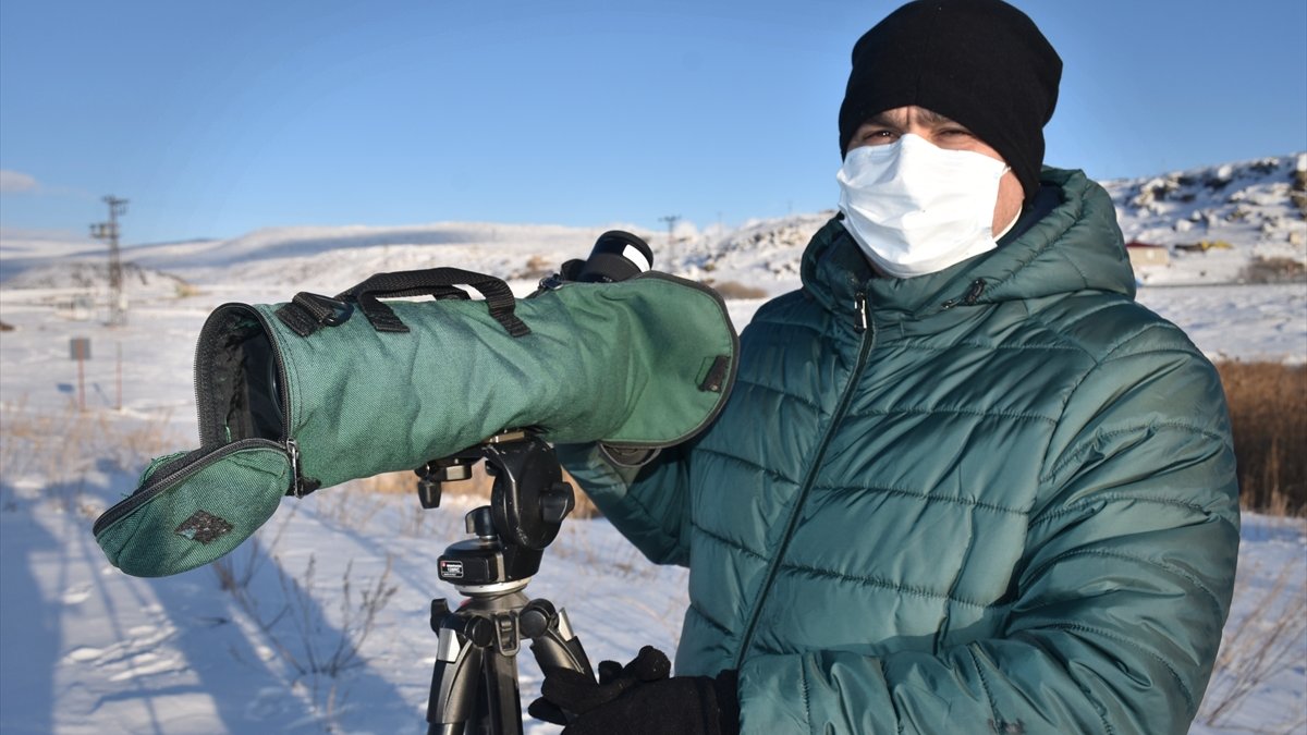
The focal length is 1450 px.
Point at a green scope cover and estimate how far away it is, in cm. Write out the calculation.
Pixel: (418, 397)
Edge pixels: (99, 518), (727, 319)
Span in the image = sqrt((727 - 99)^2 + (518 - 319)^2) = 659 px
Actual span ≈ 55.3 cm
Distance from the camera = focal length * actual span / span in the image = 1450 * 55.3 / 659 = 121.7 cm
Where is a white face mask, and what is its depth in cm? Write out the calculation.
Pixel: (919, 204)
Edge pixels: (839, 197), (993, 209)
Span in the image = sqrt((993 - 839)^2 + (209 - 197)^2) = 154 px
Actual span ≈ 15.3 cm
Distance from the camera = focal length * actual span / span in the image = 1450 * 15.3 / 154 = 144.1 cm
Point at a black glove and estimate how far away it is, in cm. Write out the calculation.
Pixel: (639, 698)
Edge pixels: (535, 701), (738, 703)
Span in the image = sqrt((738 - 535)^2 + (703 - 701)^2) = 203 px
Actual span ≈ 16.1 cm
Distance from the camera = focal length * actual span / span in the image = 1450 * 16.1 / 203 = 115.0 cm
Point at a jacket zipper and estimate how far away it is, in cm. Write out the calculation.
Pixel: (813, 469)
Edge pixels: (737, 669), (865, 294)
Span in the image = sqrt((865 - 737)^2 + (669 - 294)^2) = 396 px
Actual span ≈ 37.5 cm
Distance from the camera = focal length * actual span / span in the image = 1450 * 37.5 / 396 = 137.3 cm
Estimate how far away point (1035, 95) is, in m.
1.442
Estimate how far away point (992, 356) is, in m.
1.284
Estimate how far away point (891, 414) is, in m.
1.311
